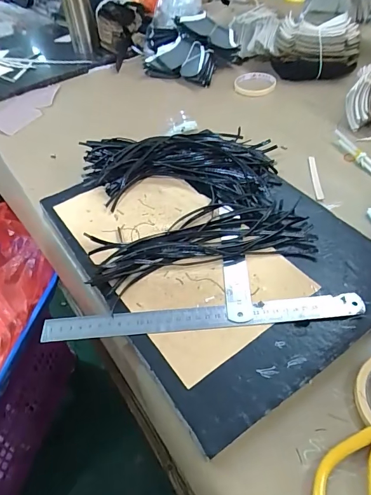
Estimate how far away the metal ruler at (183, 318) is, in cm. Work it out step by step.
Endpoints: (42, 332), (364, 304)
Physical size ~ 33.0 cm
Size in the image = sqrt((364 - 42)**2 + (332 - 304)**2) = 323 px
Focal length ~ 380 px
Distance from the camera = focal length * physical size / size in the image = 380 * 33.0 / 323 = 38.8 cm
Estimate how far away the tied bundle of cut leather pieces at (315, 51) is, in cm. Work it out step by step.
Endpoints: (273, 47), (360, 47)
Physical size ~ 17.9 cm
Size in the image = 360 - 273 = 87 px
Distance from the camera = focal length * physical size / size in the image = 380 * 17.9 / 87 = 78.2 cm
